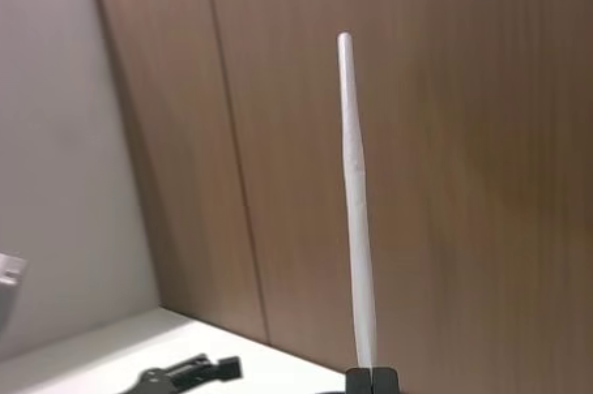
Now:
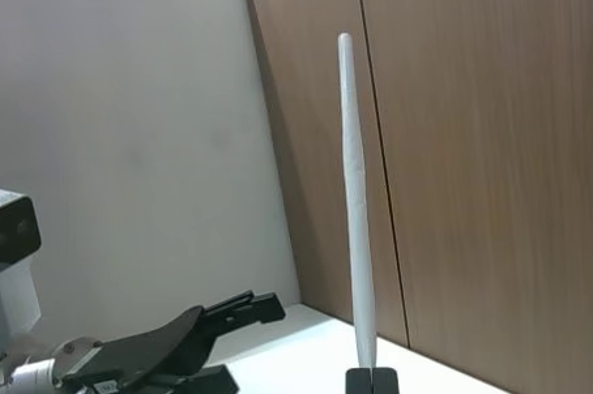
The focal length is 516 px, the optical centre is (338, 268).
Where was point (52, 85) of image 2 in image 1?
out of view
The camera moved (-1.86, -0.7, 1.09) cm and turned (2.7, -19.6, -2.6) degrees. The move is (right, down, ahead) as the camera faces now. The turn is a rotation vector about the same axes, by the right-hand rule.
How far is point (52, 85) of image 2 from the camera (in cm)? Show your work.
In image 1: out of view, so can't triangulate
Estimated depth ≈ 78.6 cm
